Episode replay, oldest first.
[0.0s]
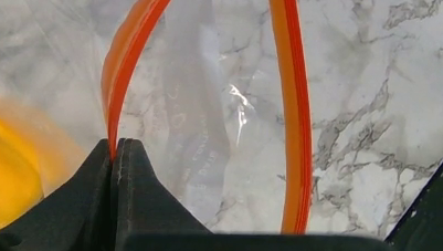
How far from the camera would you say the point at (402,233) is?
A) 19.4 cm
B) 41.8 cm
B
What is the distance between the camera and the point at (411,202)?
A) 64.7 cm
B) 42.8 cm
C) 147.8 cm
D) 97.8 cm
B
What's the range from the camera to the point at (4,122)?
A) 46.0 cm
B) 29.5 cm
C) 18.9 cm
B
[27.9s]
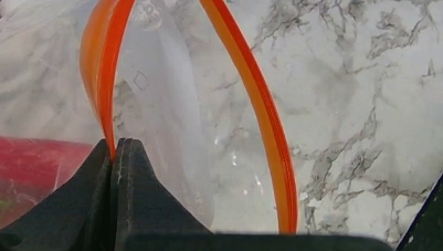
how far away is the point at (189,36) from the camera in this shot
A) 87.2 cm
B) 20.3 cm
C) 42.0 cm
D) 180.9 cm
C
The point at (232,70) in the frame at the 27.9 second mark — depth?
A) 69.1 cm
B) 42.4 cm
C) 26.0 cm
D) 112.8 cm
B
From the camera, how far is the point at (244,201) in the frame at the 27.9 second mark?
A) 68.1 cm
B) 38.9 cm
B
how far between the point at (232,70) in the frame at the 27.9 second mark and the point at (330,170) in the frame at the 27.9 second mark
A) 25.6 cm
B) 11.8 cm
B
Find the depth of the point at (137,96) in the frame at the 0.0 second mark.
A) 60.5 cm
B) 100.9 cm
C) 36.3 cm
C
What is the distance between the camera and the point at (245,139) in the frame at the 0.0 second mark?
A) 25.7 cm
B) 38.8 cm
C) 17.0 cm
B
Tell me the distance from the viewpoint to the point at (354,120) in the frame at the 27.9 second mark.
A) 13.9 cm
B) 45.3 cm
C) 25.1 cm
B
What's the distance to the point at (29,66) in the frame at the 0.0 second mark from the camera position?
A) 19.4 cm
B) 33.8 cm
B
